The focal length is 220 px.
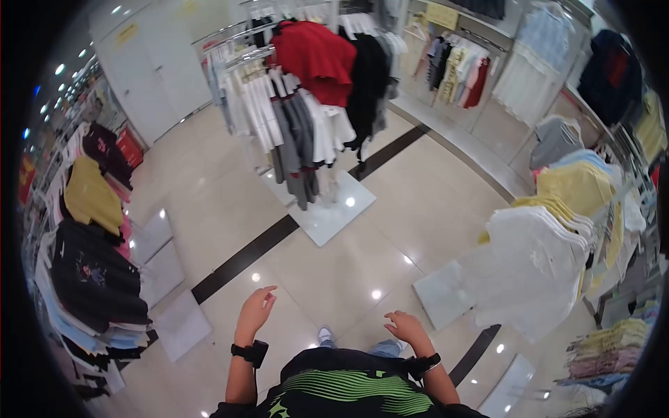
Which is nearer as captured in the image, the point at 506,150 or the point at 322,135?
the point at 322,135

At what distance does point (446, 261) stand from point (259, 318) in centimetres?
142.6

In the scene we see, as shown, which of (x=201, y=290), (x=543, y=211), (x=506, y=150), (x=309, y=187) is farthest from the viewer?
(x=506, y=150)

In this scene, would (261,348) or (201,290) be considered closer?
(261,348)

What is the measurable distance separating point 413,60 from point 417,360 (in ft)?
7.41

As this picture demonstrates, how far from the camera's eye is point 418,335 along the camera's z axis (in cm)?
42.6

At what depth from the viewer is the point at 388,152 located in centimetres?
212.7

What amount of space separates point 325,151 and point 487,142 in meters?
2.07

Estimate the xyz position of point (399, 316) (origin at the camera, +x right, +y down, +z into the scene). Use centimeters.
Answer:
(13.6, 29.0, 50.3)

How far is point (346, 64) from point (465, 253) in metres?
0.91

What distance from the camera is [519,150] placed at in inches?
63.11

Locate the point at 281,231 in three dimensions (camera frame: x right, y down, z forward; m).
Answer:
(-0.498, 0.194, 1.587)

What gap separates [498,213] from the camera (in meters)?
0.65

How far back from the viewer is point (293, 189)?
968mm

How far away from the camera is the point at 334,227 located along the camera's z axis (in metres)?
1.57

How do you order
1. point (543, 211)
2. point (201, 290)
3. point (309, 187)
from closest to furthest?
1. point (543, 211)
2. point (309, 187)
3. point (201, 290)

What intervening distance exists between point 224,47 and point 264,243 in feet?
4.48

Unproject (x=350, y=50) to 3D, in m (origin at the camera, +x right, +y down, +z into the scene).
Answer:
(0.012, -0.521, 0.592)

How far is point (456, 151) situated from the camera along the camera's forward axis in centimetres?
219.0

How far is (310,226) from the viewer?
157.8 cm

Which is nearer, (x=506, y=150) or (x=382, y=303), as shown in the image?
(x=382, y=303)

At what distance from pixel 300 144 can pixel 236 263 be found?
3.850 feet

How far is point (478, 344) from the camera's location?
1.15 m
